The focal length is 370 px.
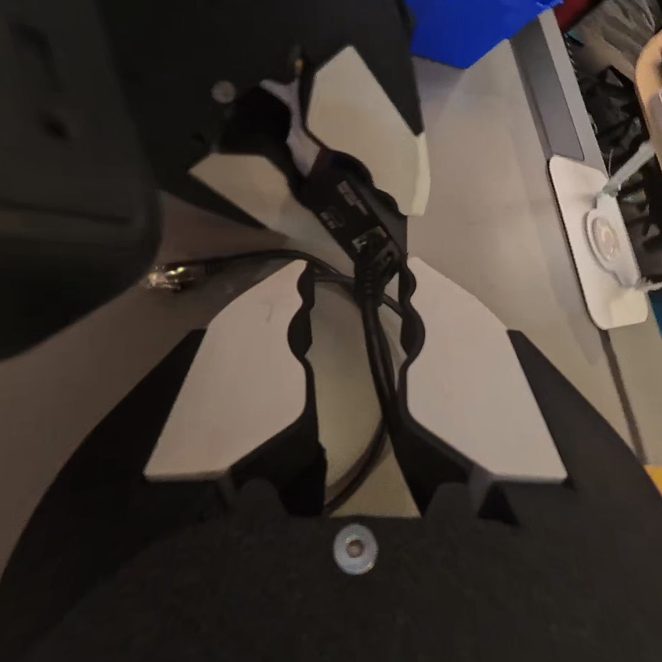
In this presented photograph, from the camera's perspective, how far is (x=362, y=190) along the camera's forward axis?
13.4cm

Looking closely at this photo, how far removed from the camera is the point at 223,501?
68 mm

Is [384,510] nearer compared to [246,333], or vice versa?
[246,333]

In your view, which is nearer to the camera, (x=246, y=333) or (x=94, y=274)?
(x=94, y=274)

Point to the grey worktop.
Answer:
(482, 146)

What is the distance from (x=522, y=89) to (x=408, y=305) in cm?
51.2

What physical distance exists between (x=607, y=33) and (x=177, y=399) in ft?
14.324

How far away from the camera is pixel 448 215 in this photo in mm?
323

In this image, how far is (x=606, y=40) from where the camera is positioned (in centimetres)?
265.7

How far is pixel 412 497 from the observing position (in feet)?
0.808

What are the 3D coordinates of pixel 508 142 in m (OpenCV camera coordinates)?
(0.207, -0.220, 0.396)

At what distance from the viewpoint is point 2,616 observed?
5.4 cm

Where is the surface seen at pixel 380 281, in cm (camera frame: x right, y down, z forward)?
(1.9, -2.0, 13.8)

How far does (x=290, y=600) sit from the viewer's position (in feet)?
0.160

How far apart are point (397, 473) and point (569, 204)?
404mm

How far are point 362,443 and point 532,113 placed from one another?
0.469 m

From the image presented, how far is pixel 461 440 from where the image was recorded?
68 mm

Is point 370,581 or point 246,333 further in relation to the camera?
point 246,333

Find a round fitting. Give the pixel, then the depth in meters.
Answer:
[596, 232], 0.439 meters

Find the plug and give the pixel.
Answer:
(372, 266)

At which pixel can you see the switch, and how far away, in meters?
[360, 213], 0.139 meters

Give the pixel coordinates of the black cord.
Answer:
(379, 347)
